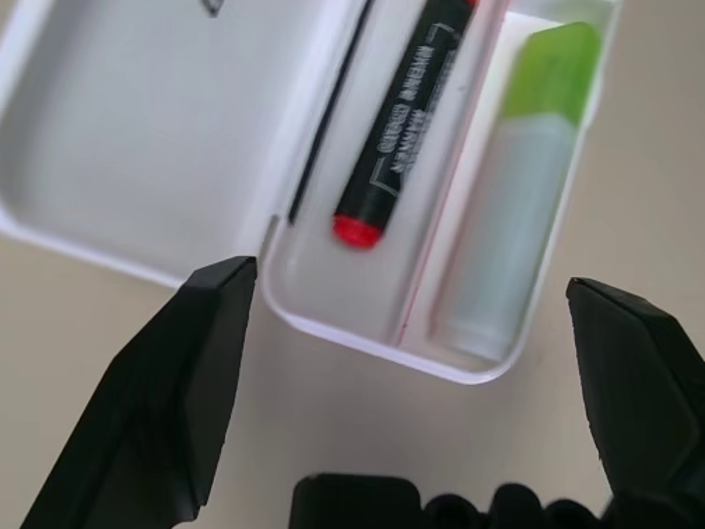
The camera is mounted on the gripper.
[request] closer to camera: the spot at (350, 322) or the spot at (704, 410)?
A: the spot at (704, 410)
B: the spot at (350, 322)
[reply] A
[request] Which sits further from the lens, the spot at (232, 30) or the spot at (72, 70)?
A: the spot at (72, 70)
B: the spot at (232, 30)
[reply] B
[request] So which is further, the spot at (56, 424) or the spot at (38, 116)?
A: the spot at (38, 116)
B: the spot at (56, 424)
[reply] B
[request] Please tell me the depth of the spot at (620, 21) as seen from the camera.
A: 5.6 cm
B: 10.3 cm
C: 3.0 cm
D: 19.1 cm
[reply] D
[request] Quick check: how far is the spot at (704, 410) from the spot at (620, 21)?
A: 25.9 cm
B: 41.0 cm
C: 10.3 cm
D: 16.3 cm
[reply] D
